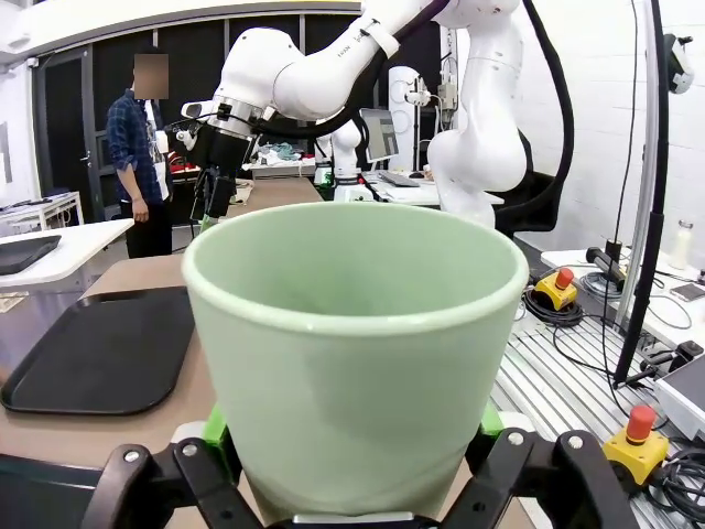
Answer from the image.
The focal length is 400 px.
Which has the larger depth value, the spot at pixel (307, 110) or the spot at pixel (389, 447)?
(A) the spot at pixel (307, 110)
(B) the spot at pixel (389, 447)
Answer:
A
Out of the spot at pixel (78, 316) and the tumbler at pixel (353, 352), which is closer in?
(A) the tumbler at pixel (353, 352)
(B) the spot at pixel (78, 316)
Answer:
A
Distance from the spot at pixel (370, 484) to the tumbler at pixel (353, 352)?
(A) 1.5 inches
(B) 0.5 inches
(C) 0.8 inches
(D) 0.3 inches
Answer:
A
